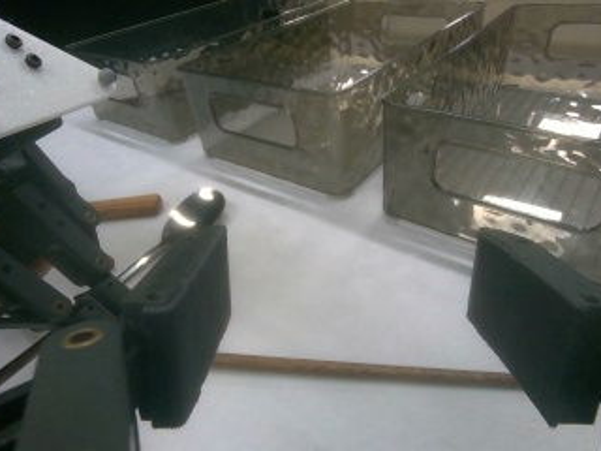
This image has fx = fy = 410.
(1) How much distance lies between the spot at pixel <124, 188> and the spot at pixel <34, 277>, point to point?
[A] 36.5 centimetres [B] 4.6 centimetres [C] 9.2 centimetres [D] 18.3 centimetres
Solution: [D]
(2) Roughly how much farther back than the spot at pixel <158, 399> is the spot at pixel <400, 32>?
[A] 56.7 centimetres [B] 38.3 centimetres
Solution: [B]
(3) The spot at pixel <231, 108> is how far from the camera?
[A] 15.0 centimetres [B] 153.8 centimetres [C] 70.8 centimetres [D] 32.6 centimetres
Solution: [D]
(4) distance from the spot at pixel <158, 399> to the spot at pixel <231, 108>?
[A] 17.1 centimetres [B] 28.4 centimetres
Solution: [B]
